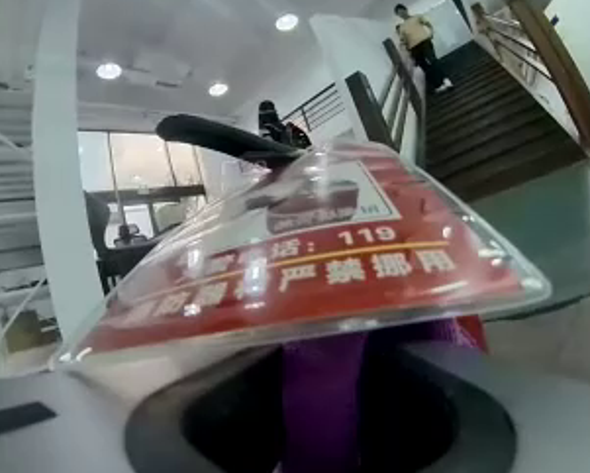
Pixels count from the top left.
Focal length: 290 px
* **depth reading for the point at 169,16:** 4.70 meters
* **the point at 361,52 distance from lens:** 2.73 meters
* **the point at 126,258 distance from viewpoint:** 1.74 meters
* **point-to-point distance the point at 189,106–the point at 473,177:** 7.76 meters
